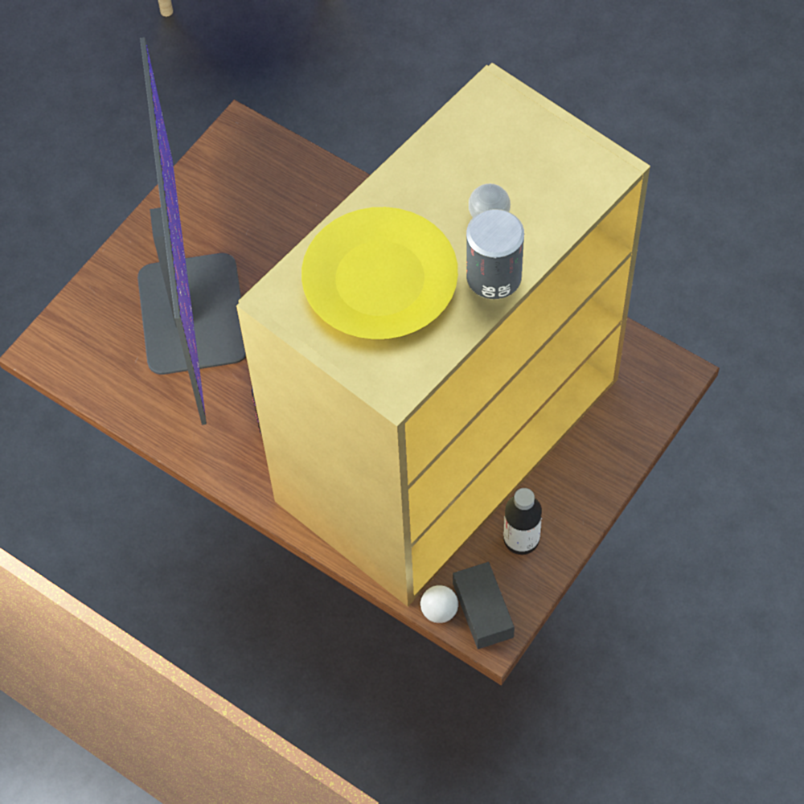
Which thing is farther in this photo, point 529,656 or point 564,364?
point 529,656

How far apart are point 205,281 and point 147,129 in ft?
3.451

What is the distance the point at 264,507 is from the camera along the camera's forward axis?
299.9cm

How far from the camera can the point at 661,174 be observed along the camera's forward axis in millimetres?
4050

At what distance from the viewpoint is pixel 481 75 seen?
2660 millimetres

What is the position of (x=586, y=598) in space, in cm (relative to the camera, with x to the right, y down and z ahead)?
(35.2, 37.5, 357.8)

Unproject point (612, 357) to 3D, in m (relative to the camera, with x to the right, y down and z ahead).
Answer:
(0.339, -0.072, 3.019)

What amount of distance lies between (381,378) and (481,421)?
433mm

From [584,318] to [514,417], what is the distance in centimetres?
20.8

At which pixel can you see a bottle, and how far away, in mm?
[523,523], 2852 mm

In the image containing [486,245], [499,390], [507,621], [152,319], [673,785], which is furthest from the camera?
[673,785]

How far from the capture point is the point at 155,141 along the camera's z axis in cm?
284.6

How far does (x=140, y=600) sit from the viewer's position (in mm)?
3599

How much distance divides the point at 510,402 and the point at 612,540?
871 mm

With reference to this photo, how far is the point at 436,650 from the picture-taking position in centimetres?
353.5

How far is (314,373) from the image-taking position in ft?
8.075

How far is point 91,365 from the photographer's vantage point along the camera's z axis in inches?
123.41

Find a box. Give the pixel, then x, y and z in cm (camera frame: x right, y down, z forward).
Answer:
(483, 605), at (12.4, 31.1, 286.0)

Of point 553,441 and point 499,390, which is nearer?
point 499,390
